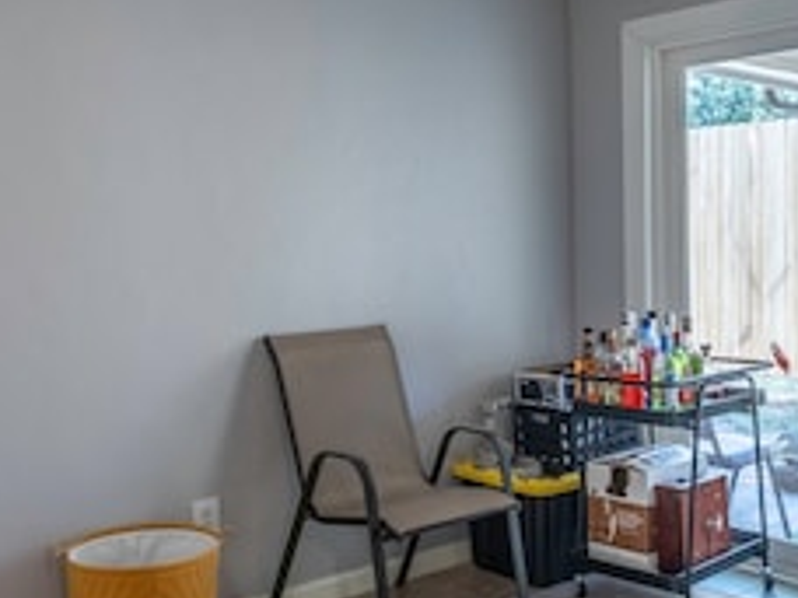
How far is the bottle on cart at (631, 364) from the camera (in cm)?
362.0
